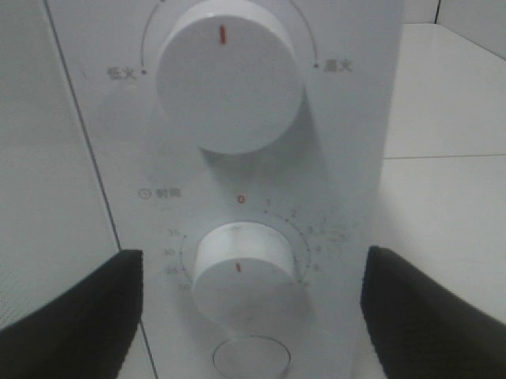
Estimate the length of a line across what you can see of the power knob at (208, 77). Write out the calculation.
Real span ≈ 3.5 cm
Endpoints: (155, 77), (300, 77)
Apparent span = 300 − 155 = 145 px
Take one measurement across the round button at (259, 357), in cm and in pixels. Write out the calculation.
Real span ≈ 3.5 cm
Endpoints: (213, 357), (290, 357)
Apparent span = 290 − 213 = 77 px
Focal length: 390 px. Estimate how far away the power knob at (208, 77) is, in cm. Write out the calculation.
Distance = focal length × real span ÷ apparent span = 390 × 3.5 ÷ 145 = 9.4 cm
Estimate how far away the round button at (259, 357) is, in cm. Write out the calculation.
Distance = focal length × real span ÷ apparent span = 390 × 3.5 ÷ 77 = 17.7 cm
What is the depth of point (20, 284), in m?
0.16
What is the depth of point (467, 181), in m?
0.38
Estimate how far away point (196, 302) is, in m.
0.14
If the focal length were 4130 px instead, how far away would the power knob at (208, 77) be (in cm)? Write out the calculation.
Distance = focal length × real span ÷ apparent span = 4130 × 3.5 ÷ 145 = 99.7 cm
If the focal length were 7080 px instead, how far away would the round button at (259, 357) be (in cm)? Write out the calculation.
Distance = focal length × real span ÷ apparent span = 7080 × 3.5 ÷ 77 = 321.8 cm
